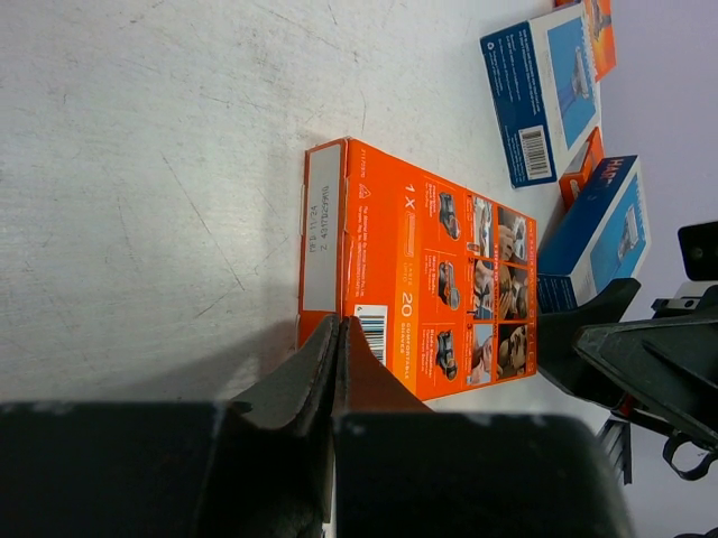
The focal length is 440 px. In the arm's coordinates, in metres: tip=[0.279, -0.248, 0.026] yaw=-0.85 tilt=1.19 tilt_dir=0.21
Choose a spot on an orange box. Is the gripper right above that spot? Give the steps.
Orange box: pixel (585, 163)
Where the gripper would land: (293, 321)
Gap right in the picture ≈ 0.369 m
Gap up in the picture ≈ 0.149 m
Picture right, in the arm's axes = (cos(yaw), sin(yaw)) = (cos(-0.85), sin(-0.85)) = (0.660, -0.751)
Picture up, in the arm's axes = (-sin(yaw), cos(yaw)) = (0.751, 0.660)
Move = gap right × picture right + gap up × picture up = 0.369 × (0.660, -0.751) + 0.149 × (0.751, 0.660) = (0.355, -0.179) m
Goal = tip + move = (0.279, -0.248) + (0.355, -0.179) = (0.634, -0.427) m
Distance to move = √(0.355² + (-0.179)²) = 0.398 m
Lined up (within 0.02 m)? 0.398 ≥ 0.02, so no
